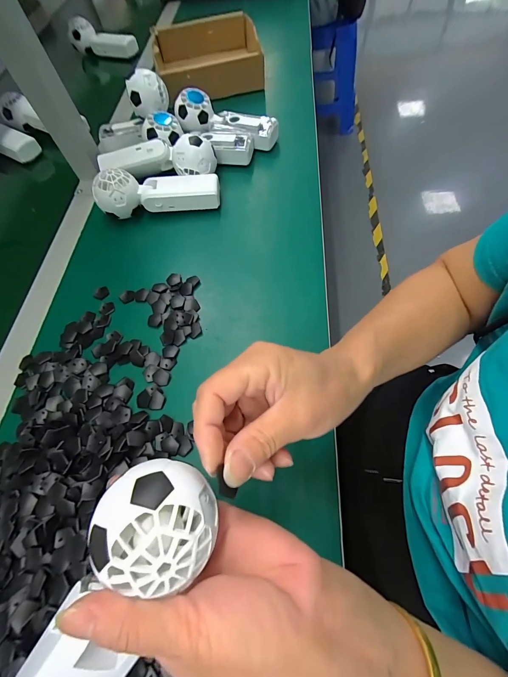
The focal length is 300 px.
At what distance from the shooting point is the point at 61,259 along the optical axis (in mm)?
420

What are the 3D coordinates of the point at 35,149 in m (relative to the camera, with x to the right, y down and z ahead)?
(-0.396, -0.343, 0.543)

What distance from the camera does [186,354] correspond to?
13.25 inches

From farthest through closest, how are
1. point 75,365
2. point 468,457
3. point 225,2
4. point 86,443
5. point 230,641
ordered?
1. point 225,2
2. point 75,365
3. point 86,443
4. point 468,457
5. point 230,641

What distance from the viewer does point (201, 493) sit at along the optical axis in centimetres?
15.6

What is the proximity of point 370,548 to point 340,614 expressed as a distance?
19.3cm

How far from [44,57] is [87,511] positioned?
20.00 inches

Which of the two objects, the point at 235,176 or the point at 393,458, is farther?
the point at 235,176

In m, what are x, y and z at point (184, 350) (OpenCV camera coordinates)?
(-0.078, 0.014, 0.337)

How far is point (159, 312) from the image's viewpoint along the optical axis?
35.9 centimetres

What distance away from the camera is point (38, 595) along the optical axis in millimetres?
232

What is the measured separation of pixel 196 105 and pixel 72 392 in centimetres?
46.4

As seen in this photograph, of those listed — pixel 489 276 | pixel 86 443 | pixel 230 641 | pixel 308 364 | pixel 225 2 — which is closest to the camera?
pixel 230 641

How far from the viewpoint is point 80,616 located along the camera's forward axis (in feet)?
0.409

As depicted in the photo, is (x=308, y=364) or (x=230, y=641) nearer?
(x=230, y=641)

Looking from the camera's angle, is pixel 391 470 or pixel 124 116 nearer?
pixel 391 470

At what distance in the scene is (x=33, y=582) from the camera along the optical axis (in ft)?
0.790

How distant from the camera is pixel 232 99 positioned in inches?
22.75

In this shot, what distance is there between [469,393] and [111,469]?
30.2cm

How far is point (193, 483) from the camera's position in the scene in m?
0.157

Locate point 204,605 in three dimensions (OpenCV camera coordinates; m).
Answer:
(-0.022, 0.118, 0.132)

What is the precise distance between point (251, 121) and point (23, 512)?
57.0 centimetres

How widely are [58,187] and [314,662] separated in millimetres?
763
